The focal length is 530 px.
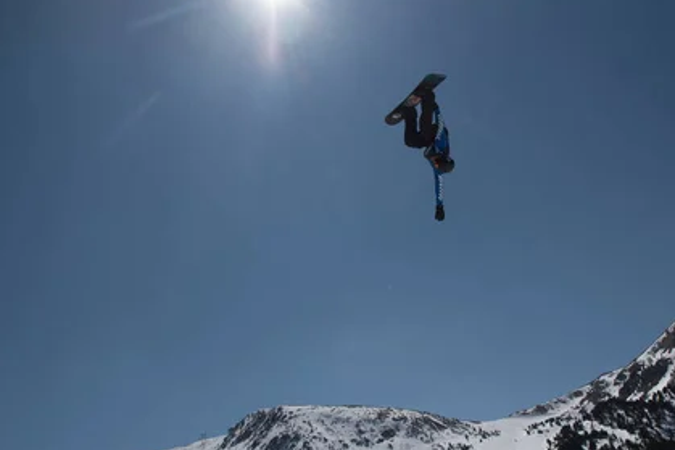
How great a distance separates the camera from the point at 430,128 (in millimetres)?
10828

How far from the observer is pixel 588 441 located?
73619 mm

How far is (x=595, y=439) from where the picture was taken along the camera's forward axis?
73.5 metres

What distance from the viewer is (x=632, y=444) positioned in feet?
217

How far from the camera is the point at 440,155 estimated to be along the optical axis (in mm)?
10998

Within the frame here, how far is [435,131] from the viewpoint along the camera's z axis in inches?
427

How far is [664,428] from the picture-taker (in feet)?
239

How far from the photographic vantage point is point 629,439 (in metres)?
70.0
